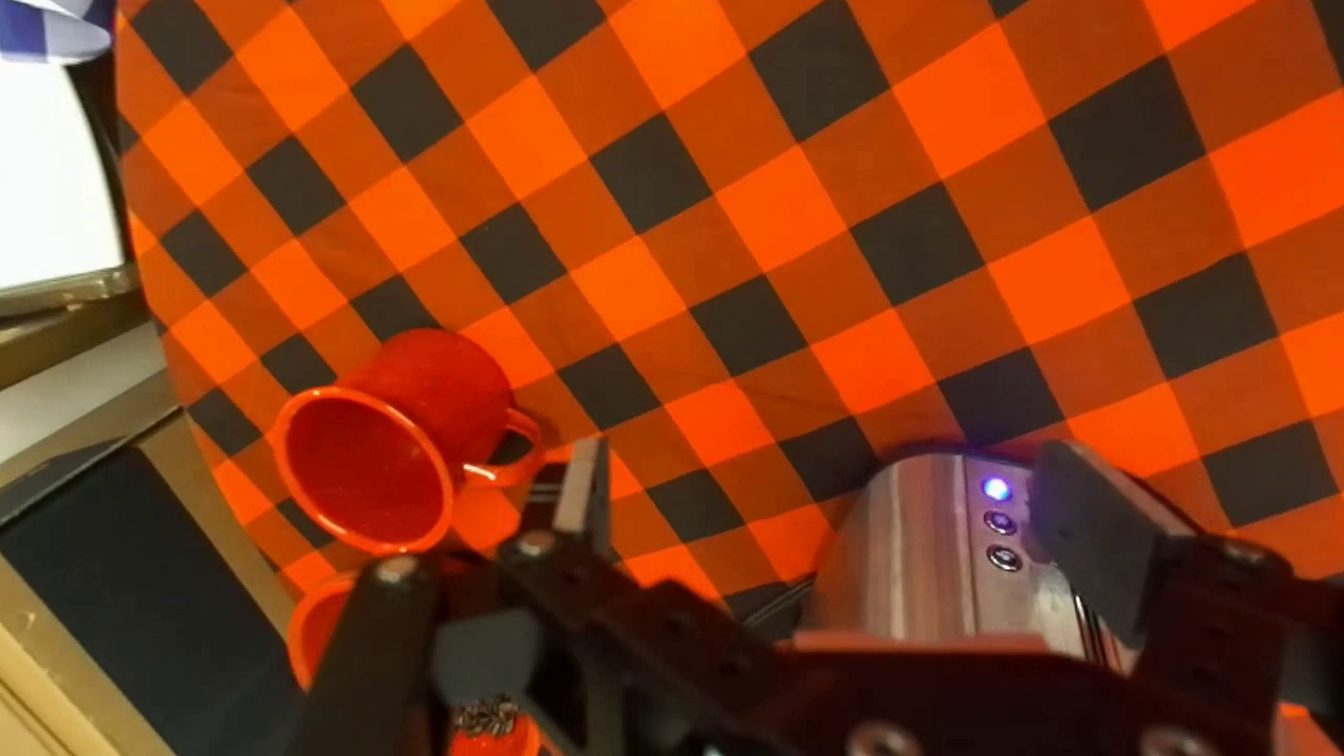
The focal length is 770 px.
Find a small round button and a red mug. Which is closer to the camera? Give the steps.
Small round button: at (1005, 560), depth ≈ 26.4 cm
Red mug: at (384, 439), depth ≈ 40.6 cm
Comparison: 26.4 < 40.6
Answer: small round button
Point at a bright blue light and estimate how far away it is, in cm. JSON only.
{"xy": [995, 489], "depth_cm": 29.9}
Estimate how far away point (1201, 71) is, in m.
0.259
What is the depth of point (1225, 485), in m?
0.323
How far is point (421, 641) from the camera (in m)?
0.095
